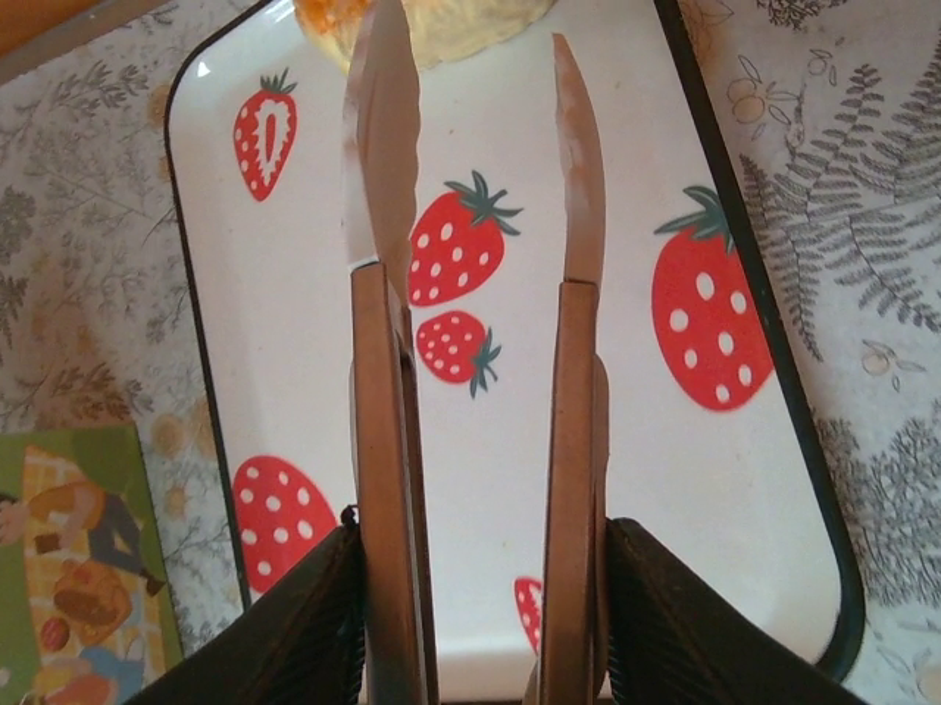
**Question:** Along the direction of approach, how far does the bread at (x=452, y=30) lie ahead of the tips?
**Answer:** ~19.8 cm.

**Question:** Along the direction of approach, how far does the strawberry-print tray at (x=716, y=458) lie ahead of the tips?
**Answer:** ~9.6 cm.

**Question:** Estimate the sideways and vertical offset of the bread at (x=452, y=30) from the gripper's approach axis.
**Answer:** Left 1.1 cm; up 8.7 cm.

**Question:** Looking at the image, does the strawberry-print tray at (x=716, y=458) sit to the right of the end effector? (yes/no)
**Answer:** Yes.

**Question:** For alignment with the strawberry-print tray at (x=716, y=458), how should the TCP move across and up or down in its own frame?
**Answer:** Right 8.5 cm; down 5.3 cm.

